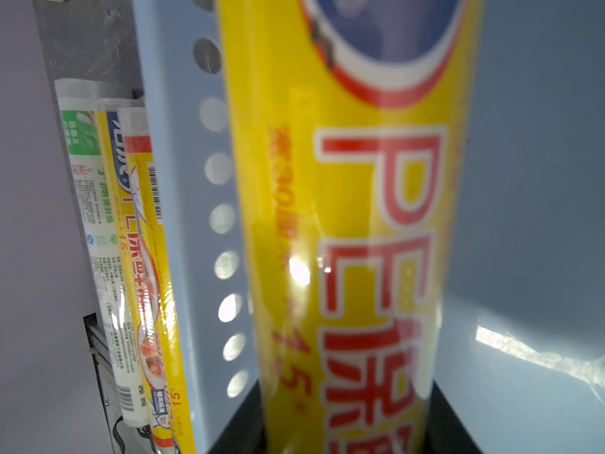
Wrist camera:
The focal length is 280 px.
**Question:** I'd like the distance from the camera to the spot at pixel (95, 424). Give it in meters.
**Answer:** 0.608 m

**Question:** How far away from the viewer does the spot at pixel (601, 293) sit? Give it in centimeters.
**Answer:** 8.0 cm

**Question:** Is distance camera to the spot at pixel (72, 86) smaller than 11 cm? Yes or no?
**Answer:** no

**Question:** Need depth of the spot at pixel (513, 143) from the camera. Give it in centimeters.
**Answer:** 8.7 cm

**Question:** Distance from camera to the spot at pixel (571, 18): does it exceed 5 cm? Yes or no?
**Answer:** yes

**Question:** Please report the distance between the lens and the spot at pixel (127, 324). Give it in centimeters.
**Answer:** 27.0 cm

